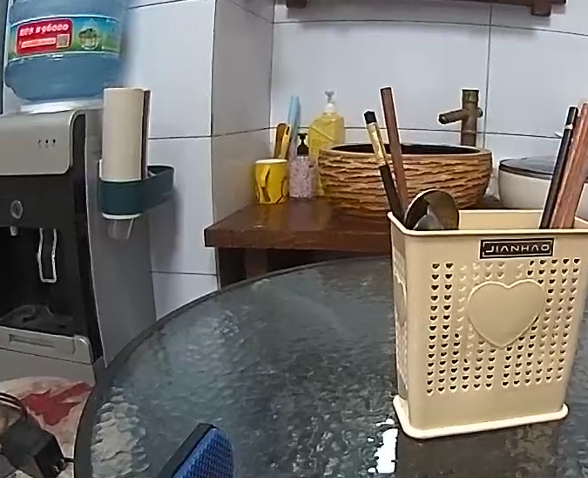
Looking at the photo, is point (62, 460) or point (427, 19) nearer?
point (62, 460)

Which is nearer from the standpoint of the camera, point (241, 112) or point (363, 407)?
point (363, 407)

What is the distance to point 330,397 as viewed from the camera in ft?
1.434

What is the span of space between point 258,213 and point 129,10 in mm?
565

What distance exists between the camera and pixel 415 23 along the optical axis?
1.330 metres

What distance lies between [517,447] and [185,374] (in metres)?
0.304

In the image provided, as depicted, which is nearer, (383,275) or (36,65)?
(383,275)

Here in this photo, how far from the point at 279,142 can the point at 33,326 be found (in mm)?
782

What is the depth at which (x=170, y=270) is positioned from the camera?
47.72 inches

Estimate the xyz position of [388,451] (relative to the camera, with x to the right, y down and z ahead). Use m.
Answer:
(0.062, 0.151, 0.356)

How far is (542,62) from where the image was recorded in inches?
49.77

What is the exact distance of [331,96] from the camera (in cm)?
138.8

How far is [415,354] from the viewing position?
350 mm

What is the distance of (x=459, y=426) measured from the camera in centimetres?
36.4

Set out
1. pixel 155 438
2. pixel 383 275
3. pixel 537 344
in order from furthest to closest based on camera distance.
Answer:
1. pixel 383 275
2. pixel 155 438
3. pixel 537 344

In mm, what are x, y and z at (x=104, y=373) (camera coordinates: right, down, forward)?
(-191, 124, 491)

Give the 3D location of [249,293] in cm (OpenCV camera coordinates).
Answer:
(-6.0, 7.0, 70.2)

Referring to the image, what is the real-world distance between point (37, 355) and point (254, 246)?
52.0 centimetres

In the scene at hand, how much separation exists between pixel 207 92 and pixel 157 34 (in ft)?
0.617

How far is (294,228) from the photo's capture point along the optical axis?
1086 mm

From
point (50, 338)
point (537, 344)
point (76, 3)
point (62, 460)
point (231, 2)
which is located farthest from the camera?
point (231, 2)

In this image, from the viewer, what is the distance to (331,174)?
3.623 ft

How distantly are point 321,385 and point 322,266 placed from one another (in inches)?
14.03
